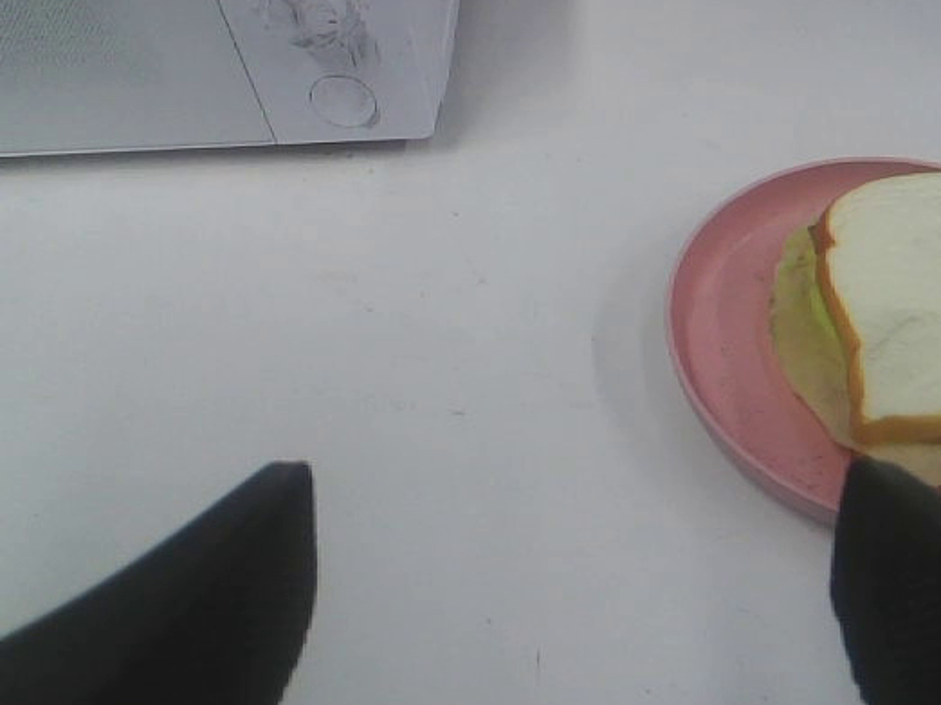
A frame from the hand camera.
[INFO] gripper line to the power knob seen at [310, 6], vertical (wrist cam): 5 centimeters up
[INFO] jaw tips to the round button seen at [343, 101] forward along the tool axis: 40 centimeters
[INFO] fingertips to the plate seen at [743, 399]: 30 centimeters
